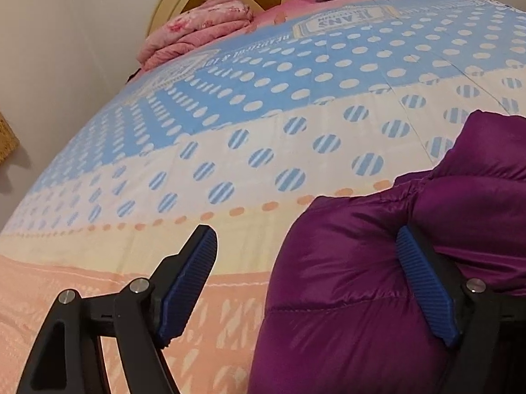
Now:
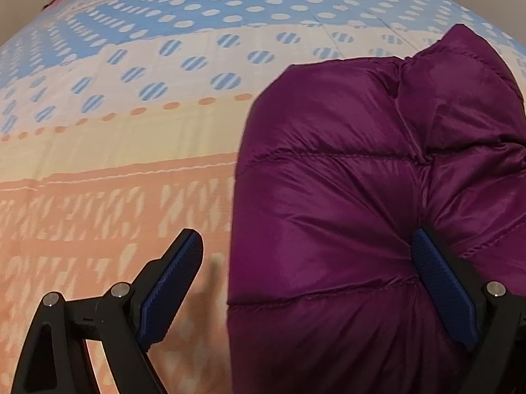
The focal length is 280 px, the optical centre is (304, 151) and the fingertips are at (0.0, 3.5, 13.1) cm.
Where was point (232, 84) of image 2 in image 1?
[296, 183]
